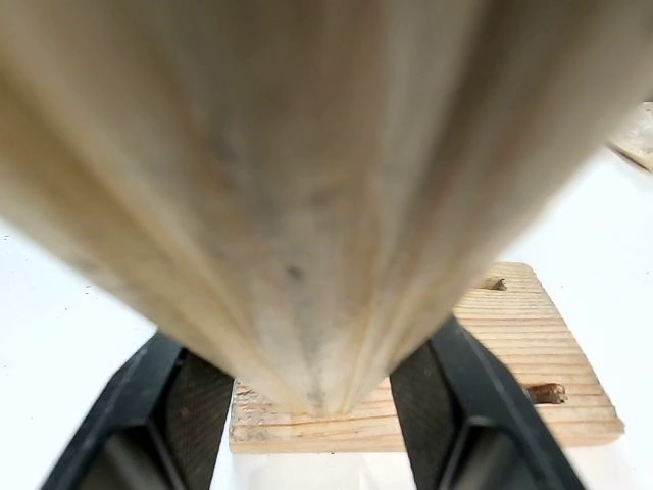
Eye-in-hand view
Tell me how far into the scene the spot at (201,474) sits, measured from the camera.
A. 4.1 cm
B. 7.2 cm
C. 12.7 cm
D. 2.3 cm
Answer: B. 7.2 cm
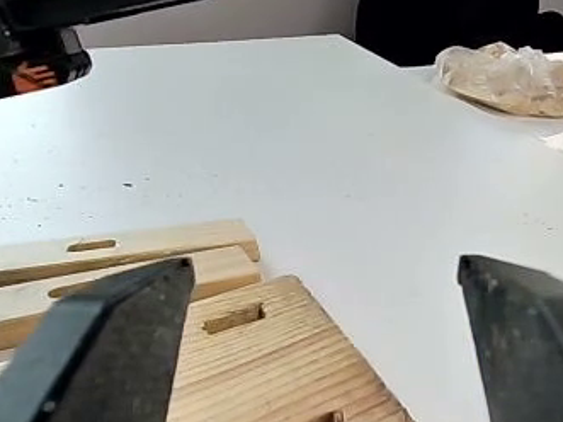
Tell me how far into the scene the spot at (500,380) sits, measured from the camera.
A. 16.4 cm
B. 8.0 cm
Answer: B. 8.0 cm
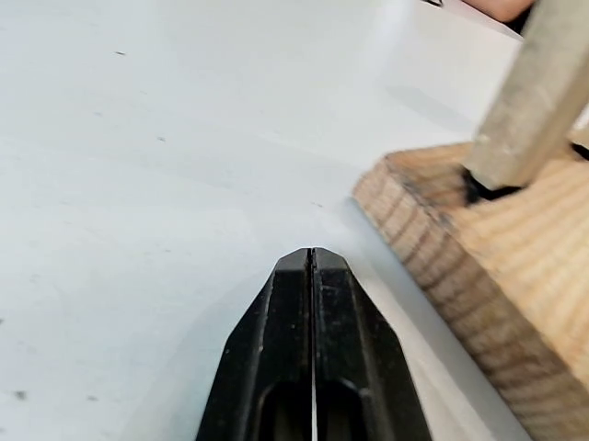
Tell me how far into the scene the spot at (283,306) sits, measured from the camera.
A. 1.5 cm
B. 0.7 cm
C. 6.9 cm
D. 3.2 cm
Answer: C. 6.9 cm
